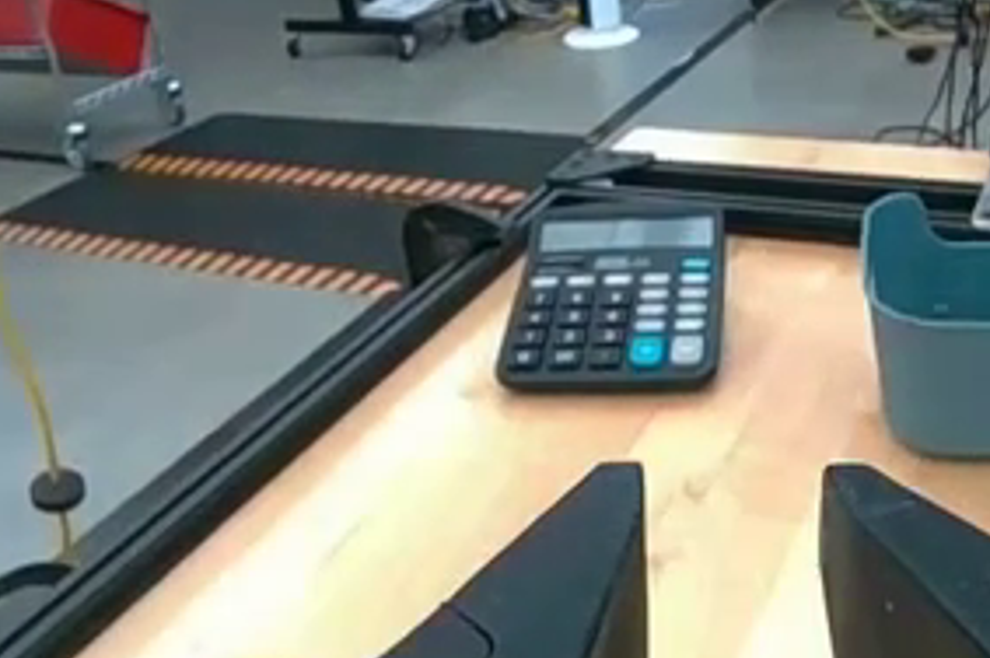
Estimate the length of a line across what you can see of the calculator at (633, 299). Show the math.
Actual span ≈ 11.5 cm
Endpoints: (519, 299), (722, 299)
Span in the image = 722 - 519 = 203 px
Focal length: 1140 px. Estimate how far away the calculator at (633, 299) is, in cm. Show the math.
Distance = focal length · actual span / span in the image = 1140 · 11.5 / 203 = 64.6 cm
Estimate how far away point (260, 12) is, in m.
5.28
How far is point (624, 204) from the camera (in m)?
0.79
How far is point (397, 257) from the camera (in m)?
2.89
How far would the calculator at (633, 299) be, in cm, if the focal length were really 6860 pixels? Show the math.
Distance = focal length · actual span / span in the image = 6860 · 11.5 / 203 = 388.6 cm
